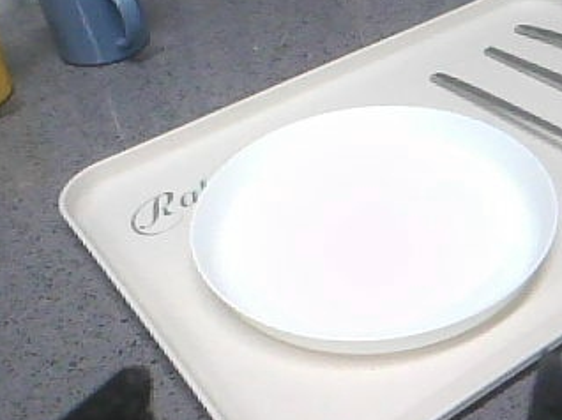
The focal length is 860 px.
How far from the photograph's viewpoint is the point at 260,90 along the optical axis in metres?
0.586

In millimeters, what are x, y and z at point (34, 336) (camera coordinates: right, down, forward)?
(-118, 61, 431)

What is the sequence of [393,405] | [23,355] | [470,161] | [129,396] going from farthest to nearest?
[470,161] > [23,355] > [393,405] > [129,396]

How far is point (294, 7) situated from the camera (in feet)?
2.228

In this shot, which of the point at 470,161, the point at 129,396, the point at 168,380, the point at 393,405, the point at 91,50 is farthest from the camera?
the point at 91,50

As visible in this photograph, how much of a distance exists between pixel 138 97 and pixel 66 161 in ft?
0.254

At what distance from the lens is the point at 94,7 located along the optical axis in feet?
2.027

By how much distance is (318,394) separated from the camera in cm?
37.1

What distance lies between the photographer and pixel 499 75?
553mm

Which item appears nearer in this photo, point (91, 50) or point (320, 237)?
point (320, 237)

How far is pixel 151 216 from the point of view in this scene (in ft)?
1.608

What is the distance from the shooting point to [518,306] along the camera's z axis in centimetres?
39.2

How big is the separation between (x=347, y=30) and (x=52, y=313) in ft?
1.021

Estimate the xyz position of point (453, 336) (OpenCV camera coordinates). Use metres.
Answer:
(0.076, 0.056, 0.378)

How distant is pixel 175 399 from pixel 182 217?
12.7cm

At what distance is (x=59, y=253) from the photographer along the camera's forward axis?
1.572ft

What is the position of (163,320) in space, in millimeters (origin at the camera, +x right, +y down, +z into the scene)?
(-56, 53, 422)

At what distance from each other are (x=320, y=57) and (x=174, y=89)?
4.09 inches

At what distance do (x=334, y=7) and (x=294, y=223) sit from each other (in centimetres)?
26.7

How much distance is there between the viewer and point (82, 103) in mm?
606

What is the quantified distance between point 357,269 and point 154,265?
10.8cm

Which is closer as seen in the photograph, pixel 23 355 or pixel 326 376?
pixel 326 376

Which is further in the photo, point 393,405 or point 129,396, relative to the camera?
point 393,405
